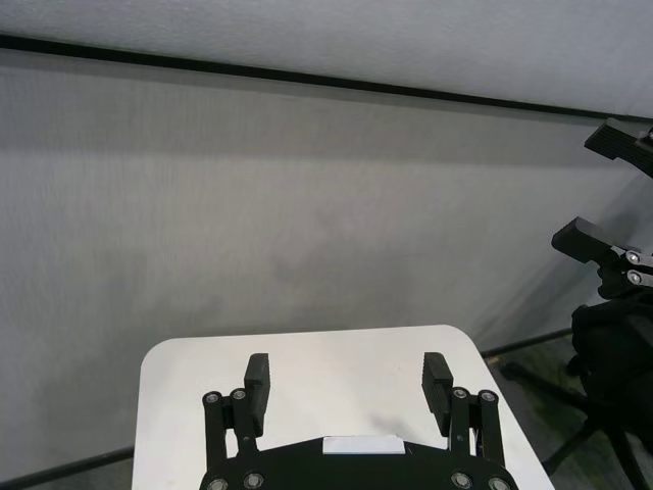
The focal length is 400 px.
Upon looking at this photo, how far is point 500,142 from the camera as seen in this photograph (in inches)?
29.20

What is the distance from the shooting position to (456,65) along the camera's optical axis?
0.59m

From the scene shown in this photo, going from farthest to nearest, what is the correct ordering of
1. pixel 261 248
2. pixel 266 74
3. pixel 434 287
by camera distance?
pixel 434 287 → pixel 261 248 → pixel 266 74

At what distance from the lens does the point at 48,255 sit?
18.41 inches

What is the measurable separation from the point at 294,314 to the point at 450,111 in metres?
0.52

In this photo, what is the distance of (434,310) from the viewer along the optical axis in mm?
1110

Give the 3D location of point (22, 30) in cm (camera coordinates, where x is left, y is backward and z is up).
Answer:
(23.1, -30.8, 16.9)

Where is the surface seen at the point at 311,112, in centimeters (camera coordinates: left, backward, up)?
(1.4, -54.9, 18.7)

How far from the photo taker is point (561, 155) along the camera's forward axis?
819 millimetres

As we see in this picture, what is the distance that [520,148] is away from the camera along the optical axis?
2.537ft

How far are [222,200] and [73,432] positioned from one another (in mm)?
558

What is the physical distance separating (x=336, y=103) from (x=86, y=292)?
16.82 inches

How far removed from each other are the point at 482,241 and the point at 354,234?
13.59 inches

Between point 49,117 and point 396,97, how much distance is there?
0.43 meters

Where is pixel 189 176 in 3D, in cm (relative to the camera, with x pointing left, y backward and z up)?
(16.8, -50.7, 9.2)

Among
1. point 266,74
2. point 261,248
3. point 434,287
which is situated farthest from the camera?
point 434,287

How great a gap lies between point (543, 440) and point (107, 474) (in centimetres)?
123.7

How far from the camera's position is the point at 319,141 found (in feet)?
1.94

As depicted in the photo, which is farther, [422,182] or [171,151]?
[422,182]

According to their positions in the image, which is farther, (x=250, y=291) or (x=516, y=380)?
(x=516, y=380)

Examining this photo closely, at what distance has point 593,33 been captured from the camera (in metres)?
0.69

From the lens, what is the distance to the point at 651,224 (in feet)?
3.66
